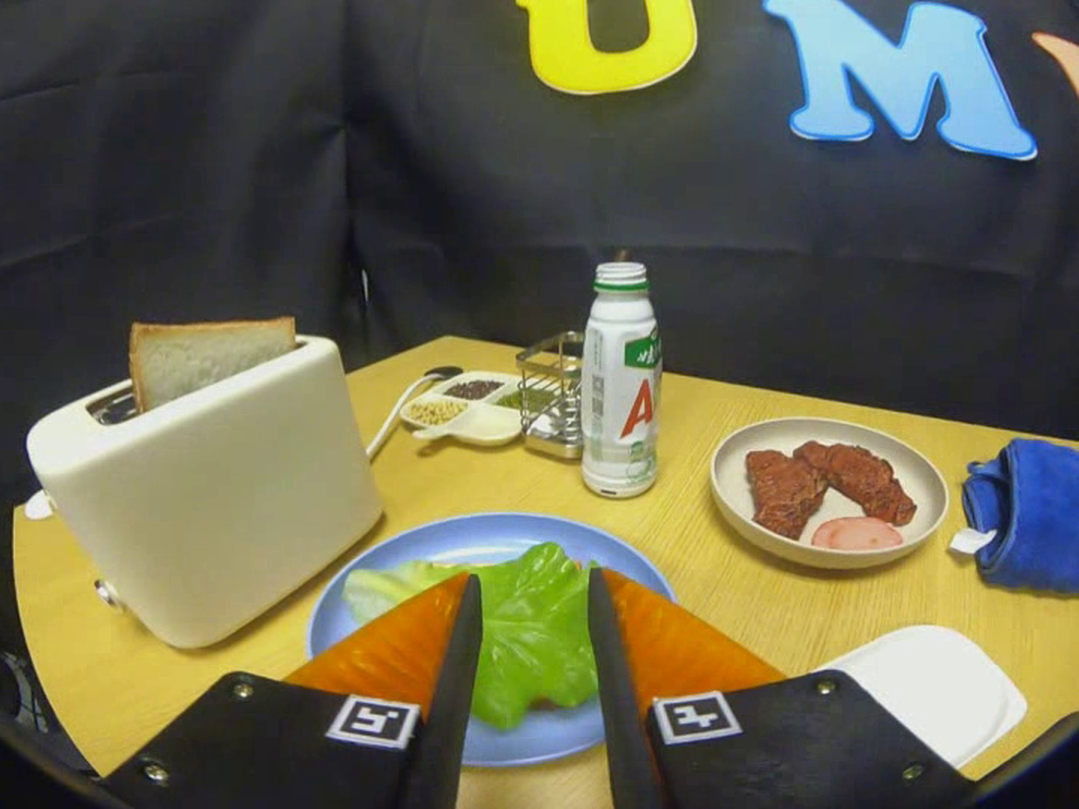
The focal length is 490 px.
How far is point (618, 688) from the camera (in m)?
0.08
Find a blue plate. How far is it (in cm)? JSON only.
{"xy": [459, 538], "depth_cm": 31.4}
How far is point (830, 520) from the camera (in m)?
0.31
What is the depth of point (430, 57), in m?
0.73
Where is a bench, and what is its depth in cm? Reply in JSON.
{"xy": [700, 546], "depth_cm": 32.4}
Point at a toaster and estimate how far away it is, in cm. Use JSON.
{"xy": [213, 492], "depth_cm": 22.2}
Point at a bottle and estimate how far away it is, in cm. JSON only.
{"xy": [619, 381], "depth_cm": 35.4}
